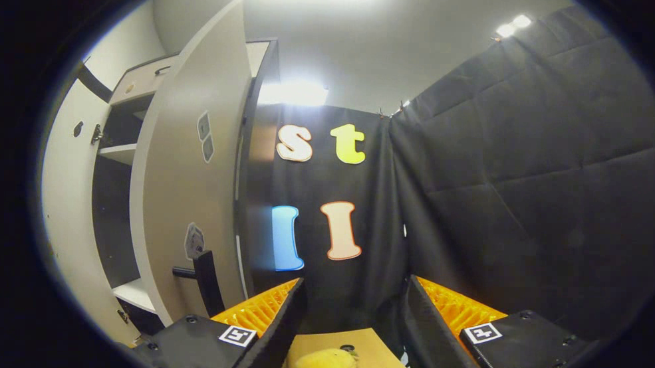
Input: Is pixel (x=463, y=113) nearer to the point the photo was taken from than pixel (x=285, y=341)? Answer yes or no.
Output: no
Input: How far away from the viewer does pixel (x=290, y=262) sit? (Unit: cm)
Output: around 79.4 centimetres
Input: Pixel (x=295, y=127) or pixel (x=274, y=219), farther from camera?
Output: pixel (x=295, y=127)
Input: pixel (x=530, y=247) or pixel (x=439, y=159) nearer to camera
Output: pixel (x=530, y=247)
